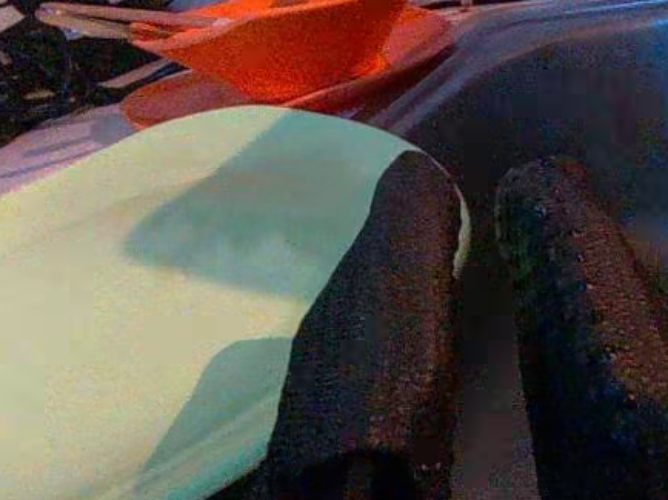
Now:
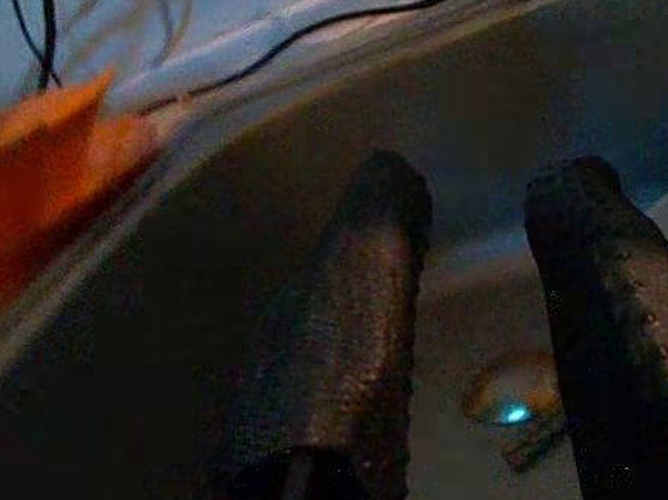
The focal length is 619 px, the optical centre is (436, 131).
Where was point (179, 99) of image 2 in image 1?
[462, 3]
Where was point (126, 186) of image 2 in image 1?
[426, 66]
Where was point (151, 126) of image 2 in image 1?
[445, 22]
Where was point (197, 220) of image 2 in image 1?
[483, 116]
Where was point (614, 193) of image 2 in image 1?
on the gripper
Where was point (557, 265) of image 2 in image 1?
on the gripper
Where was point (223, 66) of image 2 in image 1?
out of view
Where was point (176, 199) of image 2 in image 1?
[471, 89]
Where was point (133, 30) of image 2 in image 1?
out of view
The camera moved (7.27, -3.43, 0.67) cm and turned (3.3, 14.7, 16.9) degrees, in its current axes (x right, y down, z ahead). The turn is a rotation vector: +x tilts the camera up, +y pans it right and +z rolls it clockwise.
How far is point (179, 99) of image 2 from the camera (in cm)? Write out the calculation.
Match in image 1: (462, 3)
Lens distortion: small
Without the rotation = (462, 3) rotated by (-3.3, -14.7, -16.9) degrees = (270, 58)
Disparity in x = 270 - 179 = 91 px
Pixels from centre = 270 - 436 = -166 px
Depth = (focal length * move right - pixels from centre * move ahead) / disparity = (619 * 7.27 - (-166) * 0.67) / 91 = (4500.13 - (-111.22)) / 91 = 4611.35 / 91 = 50.7 cm
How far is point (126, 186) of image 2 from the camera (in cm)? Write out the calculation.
Match in image 1: (426, 66)
Lens distortion: small
Without the rotation = (426, 66) rotated by (-3.3, -14.7, -16.9) degrees = (251, 129)
Disparity in x = 251 - 126 = 125 px
Pixels from centre = 251 - 436 = -185 px
Depth = (focal length * move right - pixels from centre * move ahead) / disparity = (619 * 7.27 - (-185) * 0.67) / 125 = (4500.13 - (-123.95)) / 125 = 4624.08 / 125 = 37.0 cm
